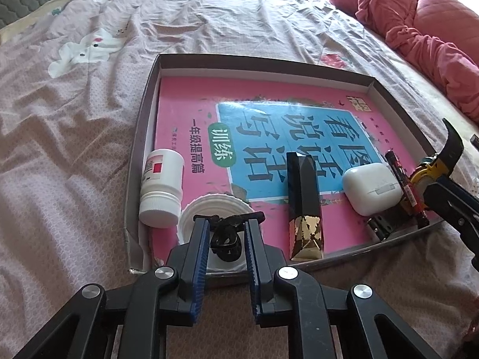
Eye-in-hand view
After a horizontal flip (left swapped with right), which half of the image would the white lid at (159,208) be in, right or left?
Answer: Right
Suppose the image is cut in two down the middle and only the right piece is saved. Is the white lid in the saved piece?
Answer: No
